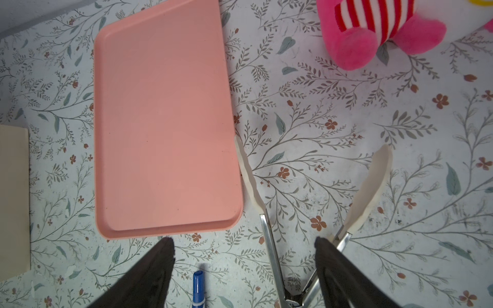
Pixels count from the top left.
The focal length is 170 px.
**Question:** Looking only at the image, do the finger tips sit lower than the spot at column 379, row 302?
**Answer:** No.

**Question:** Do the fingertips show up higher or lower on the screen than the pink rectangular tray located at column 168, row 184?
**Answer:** The fingertips are lower in the image.

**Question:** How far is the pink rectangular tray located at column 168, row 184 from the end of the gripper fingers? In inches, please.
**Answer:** That's about 8.9 inches.

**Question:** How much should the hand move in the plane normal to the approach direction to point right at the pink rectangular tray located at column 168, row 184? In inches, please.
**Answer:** Shift 4.8 inches to the left and 3.4 inches down.

